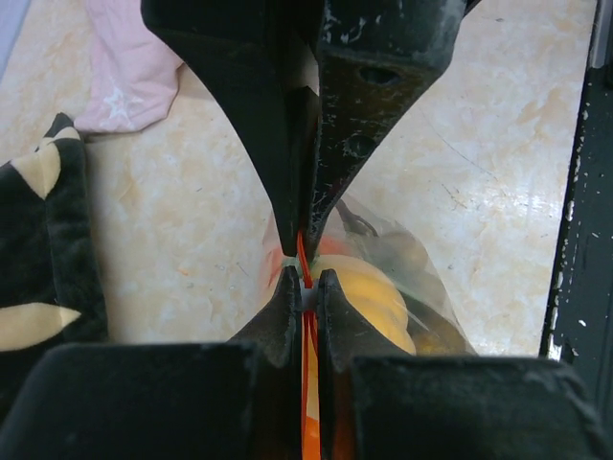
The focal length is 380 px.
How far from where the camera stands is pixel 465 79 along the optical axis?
379 millimetres

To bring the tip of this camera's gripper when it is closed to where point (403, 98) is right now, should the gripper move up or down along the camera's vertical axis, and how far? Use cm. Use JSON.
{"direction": "up", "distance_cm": 4.6}

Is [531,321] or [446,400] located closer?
[446,400]

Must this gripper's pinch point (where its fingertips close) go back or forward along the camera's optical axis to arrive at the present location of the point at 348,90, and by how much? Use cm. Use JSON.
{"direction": "back", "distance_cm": 7.4}

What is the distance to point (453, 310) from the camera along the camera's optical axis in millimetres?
342

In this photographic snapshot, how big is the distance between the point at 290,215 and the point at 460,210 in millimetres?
269

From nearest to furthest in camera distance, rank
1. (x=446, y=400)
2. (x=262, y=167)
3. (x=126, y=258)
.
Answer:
(x=446, y=400) < (x=262, y=167) < (x=126, y=258)

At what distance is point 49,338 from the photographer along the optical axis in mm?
323

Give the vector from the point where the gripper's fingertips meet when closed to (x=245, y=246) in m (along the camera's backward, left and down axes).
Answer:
(-0.245, 0.070, -0.002)

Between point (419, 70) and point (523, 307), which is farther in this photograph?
point (523, 307)

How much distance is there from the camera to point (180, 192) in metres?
0.42

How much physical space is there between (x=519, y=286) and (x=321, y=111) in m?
0.32

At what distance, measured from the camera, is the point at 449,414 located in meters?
0.03

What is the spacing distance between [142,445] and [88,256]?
0.41 metres

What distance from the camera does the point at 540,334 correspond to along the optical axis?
32.5cm

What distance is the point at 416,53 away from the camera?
0.06m

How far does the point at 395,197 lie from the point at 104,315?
30.8cm

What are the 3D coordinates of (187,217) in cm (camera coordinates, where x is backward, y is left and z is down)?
(-41.4, 13.8, -1.5)

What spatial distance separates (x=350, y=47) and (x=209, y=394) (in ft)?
0.18

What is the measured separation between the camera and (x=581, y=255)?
0.33 metres

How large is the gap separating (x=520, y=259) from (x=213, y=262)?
30.2 cm

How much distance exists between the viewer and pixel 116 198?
17.18 inches

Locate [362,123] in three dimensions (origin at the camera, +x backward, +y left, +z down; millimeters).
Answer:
(-88, -12, -25)

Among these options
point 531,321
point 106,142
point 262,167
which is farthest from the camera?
point 106,142

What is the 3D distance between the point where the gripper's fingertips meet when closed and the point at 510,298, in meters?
0.26

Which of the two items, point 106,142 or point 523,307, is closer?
point 523,307

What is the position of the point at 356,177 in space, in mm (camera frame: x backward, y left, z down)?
(-384, -46, -54)
